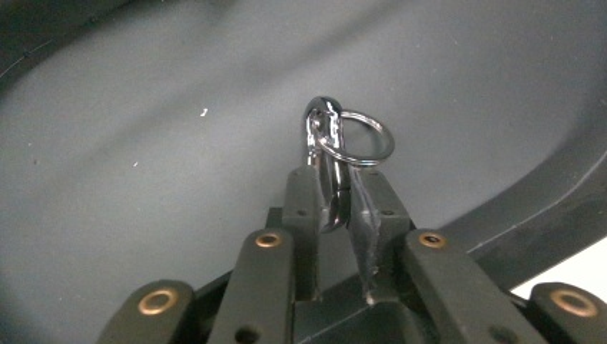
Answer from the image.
the camera and the dark oval tray at (178,108) less than 10 inches apart? True or false? Answer: True
How far from the camera would you say the silver snap clip at (327,168) is? Tell me briefly. Answer: In camera coordinates, the silver snap clip at (327,168) has a depth of 4.1 inches.
camera to the spot at pixel (358,298) distance pls
Tell me briefly. Answer: From the viewpoint of this photo, the spot at pixel (358,298) is 4.8 inches away.
